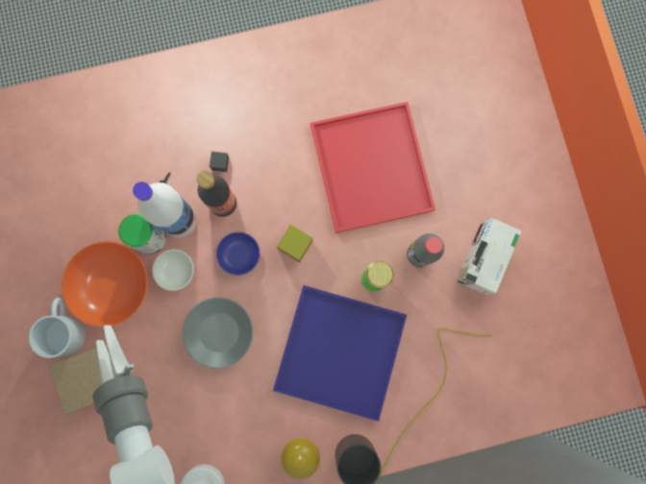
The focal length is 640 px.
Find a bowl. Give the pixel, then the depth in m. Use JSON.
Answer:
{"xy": [173, 270], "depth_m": 1.335}

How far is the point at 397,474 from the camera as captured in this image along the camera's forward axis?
205.1cm

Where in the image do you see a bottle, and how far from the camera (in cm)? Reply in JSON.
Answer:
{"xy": [215, 194], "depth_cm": 119.0}

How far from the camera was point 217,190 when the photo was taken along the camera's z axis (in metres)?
1.186

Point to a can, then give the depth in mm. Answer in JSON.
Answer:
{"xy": [141, 234], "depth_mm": 1225}

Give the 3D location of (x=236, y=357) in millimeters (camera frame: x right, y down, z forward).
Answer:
(-175, 236, 1300)

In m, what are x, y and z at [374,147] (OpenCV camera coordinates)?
(0.111, -0.204, 1.377)

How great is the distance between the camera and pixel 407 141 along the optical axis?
138.0 centimetres

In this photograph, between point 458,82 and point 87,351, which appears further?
point 458,82

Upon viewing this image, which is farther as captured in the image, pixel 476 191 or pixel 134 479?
pixel 476 191

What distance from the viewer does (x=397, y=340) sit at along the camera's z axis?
4.311 ft

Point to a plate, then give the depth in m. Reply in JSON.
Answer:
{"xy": [217, 332], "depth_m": 1.320}

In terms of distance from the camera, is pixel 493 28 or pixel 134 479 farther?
pixel 493 28

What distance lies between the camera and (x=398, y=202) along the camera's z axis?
4.470 feet

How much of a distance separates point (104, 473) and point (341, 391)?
505mm

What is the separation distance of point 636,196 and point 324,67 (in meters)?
0.686

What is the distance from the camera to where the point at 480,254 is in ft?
4.191

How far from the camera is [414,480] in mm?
1936

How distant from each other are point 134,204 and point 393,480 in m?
1.217

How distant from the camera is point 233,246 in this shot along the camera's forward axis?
134.4 centimetres

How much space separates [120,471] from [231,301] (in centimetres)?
44.7
